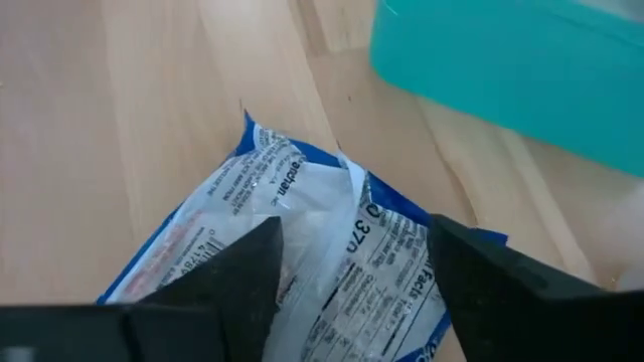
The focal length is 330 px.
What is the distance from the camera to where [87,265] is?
106 millimetres

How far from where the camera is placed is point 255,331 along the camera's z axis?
0.252 ft

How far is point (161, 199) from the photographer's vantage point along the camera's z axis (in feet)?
0.37

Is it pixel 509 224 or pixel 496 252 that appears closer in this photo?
pixel 496 252

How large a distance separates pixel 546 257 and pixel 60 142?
0.19 meters

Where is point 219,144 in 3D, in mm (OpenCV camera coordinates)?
(-39, -14, 122)

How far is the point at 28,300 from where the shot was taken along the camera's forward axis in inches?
4.02

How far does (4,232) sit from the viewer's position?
10.5 centimetres

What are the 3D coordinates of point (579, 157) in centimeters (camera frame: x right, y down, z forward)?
(11.1, -1.0, 13.9)

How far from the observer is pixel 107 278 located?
0.346 ft

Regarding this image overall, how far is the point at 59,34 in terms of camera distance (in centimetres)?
12.8

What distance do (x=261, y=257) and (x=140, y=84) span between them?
9.0cm

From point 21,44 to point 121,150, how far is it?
0.06m

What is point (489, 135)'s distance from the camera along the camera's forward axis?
0.449ft

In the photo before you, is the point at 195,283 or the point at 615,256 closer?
the point at 195,283

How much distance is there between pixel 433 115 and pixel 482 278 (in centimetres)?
8.0

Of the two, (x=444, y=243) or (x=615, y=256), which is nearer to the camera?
(x=444, y=243)

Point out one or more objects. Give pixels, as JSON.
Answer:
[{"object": "packet", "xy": [303, 262]}]
